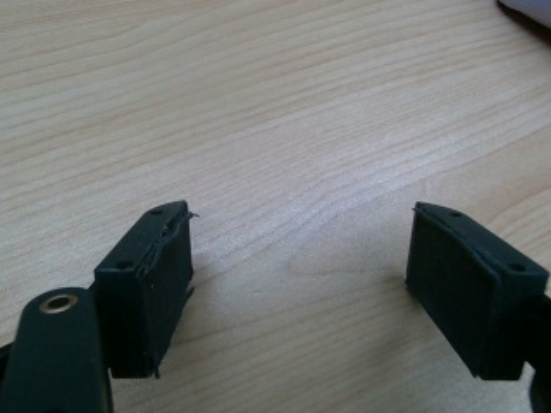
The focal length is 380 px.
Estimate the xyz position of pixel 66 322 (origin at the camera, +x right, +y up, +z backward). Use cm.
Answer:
(-3.3, -1.9, -5.8)

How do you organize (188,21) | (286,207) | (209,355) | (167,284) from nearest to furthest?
(167,284) → (209,355) → (286,207) → (188,21)

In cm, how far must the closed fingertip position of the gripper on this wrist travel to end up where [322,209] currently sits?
1.4

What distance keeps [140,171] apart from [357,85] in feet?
0.297

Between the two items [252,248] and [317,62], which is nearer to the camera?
[252,248]

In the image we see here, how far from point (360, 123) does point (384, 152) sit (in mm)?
15

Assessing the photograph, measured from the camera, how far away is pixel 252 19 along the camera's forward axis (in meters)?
0.170

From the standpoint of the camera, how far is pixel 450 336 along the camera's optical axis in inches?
3.09

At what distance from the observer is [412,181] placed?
0.129 m

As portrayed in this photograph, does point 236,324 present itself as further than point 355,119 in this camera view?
No

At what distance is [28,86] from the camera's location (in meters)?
0.143

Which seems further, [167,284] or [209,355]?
[209,355]

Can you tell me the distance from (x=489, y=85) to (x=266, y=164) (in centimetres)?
10.0

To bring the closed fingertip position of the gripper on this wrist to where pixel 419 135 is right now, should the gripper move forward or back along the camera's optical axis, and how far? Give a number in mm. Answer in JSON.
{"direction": "forward", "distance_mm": 26}

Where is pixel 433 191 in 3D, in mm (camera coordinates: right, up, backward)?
(53, 5, -127)

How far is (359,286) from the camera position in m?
0.109

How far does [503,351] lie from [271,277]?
2.34 inches

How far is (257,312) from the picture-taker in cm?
10.4

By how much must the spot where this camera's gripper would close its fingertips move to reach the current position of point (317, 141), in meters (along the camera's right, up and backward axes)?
(0.009, 0.031, -0.022)

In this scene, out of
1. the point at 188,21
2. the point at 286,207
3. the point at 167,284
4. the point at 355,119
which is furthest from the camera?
the point at 188,21

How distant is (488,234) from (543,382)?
2.7 cm

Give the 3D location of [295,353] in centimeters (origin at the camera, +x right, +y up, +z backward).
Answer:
(0.5, -3.9, -9.9)

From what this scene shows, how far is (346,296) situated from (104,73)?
0.127 meters

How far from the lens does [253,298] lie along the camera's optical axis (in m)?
0.106

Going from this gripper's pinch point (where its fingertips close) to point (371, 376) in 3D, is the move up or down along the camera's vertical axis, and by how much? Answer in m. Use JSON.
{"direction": "down", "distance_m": 0.036}

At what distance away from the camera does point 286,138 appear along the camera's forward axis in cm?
13.6

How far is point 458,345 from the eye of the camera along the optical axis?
0.076 metres
